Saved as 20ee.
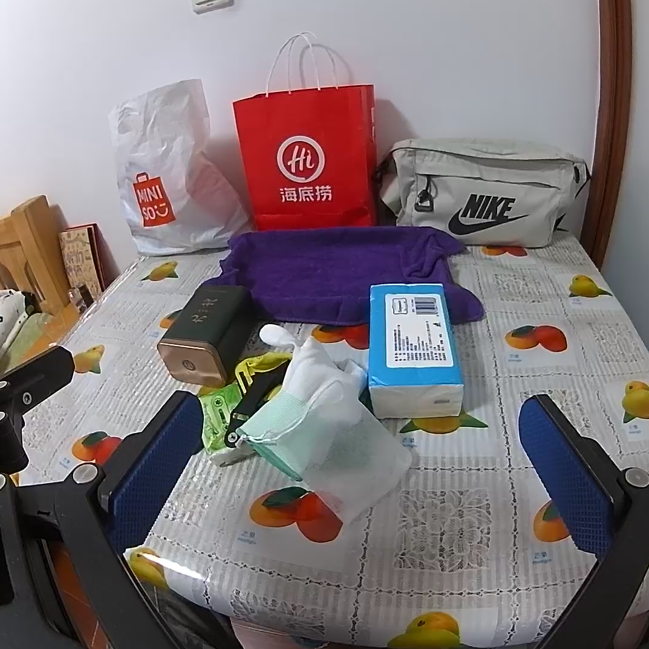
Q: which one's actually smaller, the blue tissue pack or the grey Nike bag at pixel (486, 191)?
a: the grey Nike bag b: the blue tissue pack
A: b
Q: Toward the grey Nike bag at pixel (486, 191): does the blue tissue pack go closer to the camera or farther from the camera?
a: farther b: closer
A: a
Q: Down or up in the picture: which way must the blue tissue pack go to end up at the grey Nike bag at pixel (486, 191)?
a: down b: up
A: b
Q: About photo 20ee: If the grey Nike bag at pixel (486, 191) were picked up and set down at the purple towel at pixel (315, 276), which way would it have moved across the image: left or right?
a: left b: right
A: a
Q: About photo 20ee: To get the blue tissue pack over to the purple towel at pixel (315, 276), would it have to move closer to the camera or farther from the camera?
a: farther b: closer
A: a
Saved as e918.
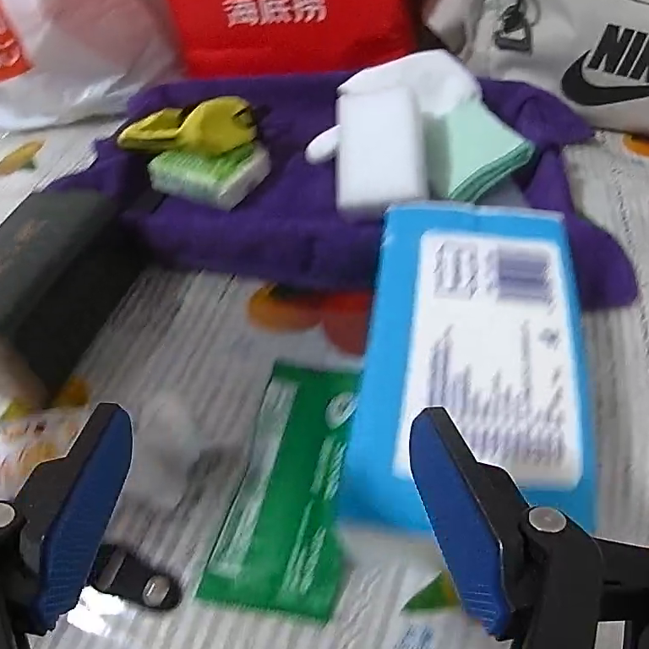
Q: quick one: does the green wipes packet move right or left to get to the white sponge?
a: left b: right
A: b
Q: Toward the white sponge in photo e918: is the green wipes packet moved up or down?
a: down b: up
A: b
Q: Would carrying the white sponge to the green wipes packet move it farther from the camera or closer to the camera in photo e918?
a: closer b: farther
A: a
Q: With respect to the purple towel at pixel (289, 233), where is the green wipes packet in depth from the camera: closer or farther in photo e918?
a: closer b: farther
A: a
